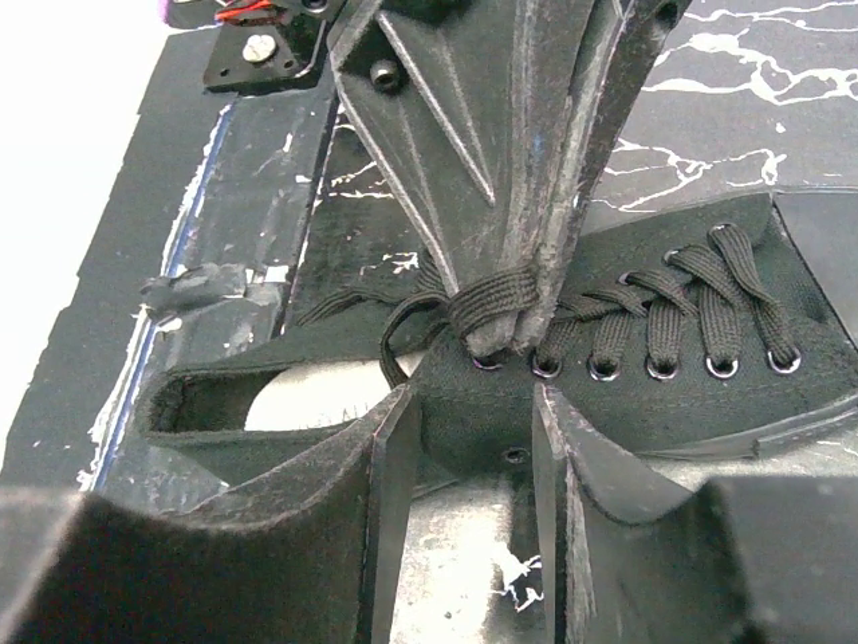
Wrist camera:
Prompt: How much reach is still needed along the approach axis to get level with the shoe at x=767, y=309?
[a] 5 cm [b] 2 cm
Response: b

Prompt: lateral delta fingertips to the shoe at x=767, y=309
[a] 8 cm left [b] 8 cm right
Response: b

